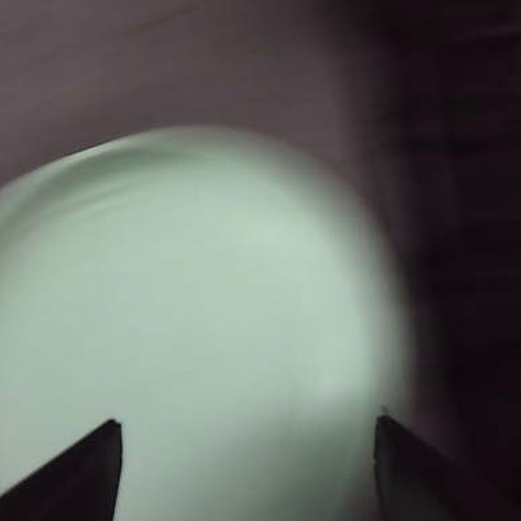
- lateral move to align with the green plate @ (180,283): 3 cm left
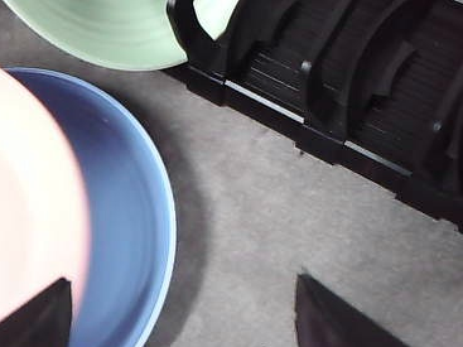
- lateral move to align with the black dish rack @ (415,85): 13 cm right
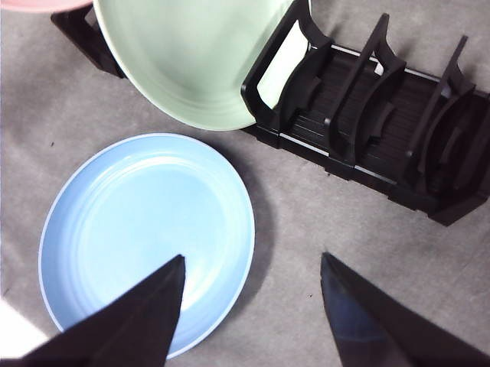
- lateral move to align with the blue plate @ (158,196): 9 cm left
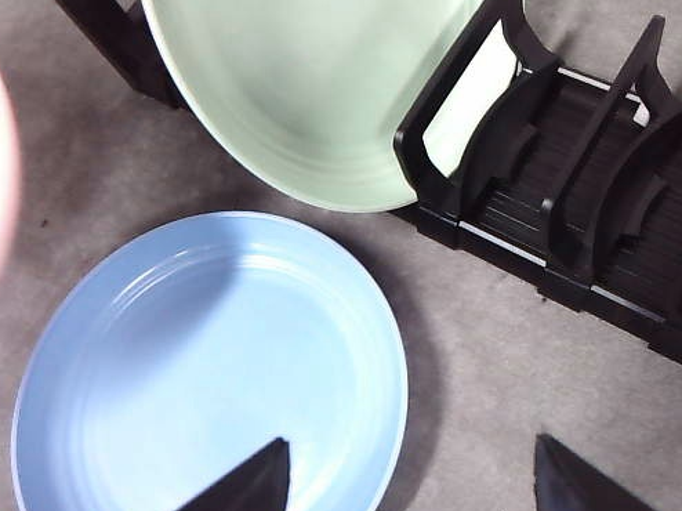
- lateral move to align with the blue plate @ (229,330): 10 cm left
